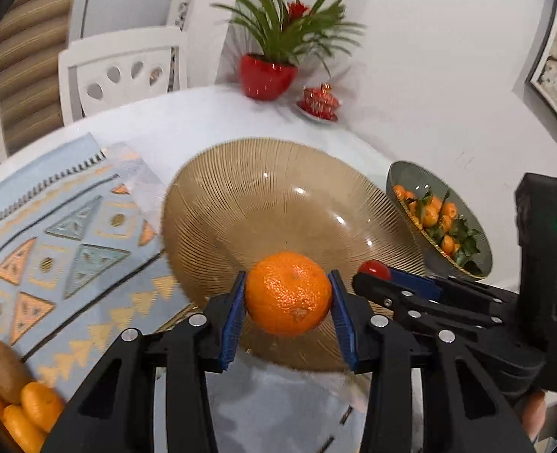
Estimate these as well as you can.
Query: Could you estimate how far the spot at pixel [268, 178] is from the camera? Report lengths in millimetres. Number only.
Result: 295
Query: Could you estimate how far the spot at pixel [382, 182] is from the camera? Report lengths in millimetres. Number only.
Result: 464
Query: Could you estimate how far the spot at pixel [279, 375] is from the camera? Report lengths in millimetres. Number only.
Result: 167
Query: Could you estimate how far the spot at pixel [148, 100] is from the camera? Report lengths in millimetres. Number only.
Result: 420
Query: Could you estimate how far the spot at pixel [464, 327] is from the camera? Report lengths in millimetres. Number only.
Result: 75
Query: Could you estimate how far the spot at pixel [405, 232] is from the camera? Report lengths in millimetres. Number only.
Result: 266
